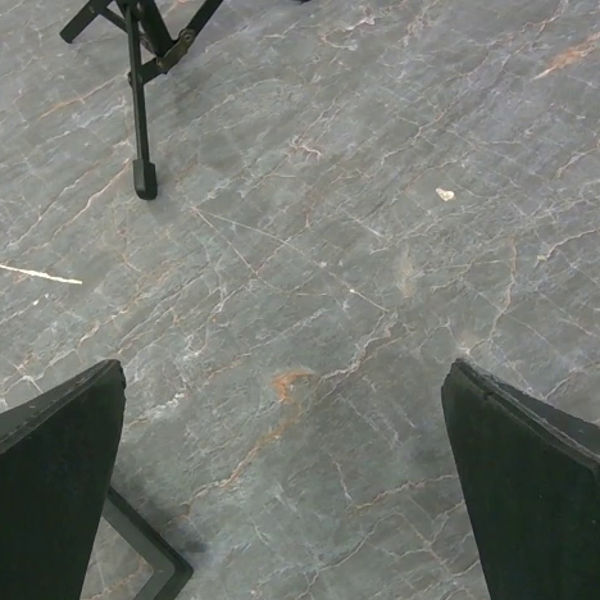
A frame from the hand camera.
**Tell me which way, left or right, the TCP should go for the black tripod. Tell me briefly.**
Pretty sure it's left.

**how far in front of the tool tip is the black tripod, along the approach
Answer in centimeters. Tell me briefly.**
26.7 cm ahead.

